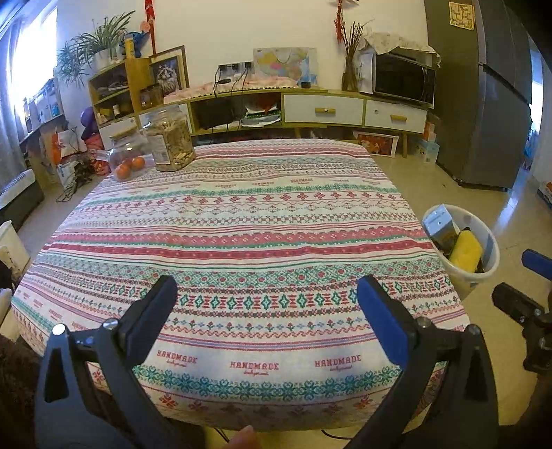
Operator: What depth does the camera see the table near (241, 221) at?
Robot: 30.2 centimeters.
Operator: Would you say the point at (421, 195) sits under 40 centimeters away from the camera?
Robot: No.
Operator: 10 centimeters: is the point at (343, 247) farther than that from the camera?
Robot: Yes.
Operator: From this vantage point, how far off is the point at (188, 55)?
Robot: 100.9 centimeters.
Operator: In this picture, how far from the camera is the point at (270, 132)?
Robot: 121.0 centimeters.
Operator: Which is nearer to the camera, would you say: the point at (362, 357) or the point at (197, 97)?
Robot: The point at (362, 357).
